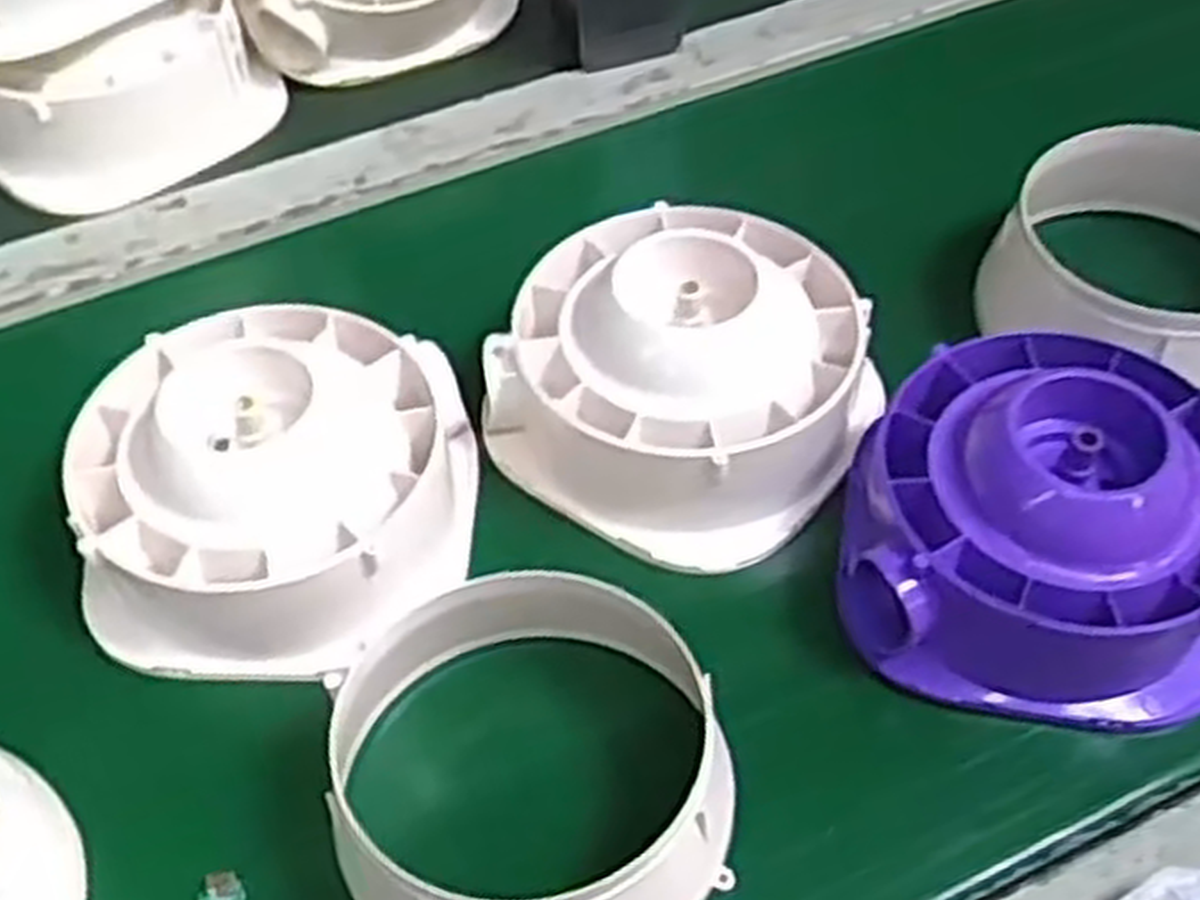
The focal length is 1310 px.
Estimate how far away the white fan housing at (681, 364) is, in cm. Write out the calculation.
Endpoints: (481, 382), (884, 384)
True span ~ 15.7 cm
Span in pixels = sqrt((884 - 481)**2 + (384 - 382)**2) = 403 px
Depth = focal length * true span / span in pixels = 1310 * 15.7 / 403 = 51.0 cm
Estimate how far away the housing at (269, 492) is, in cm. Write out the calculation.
Endpoints: (61, 492), (479, 492)
True span ~ 15.2 cm
Span in pixels = 479 - 61 = 418 px
Depth = focal length * true span / span in pixels = 1310 * 15.2 / 418 = 47.6 cm
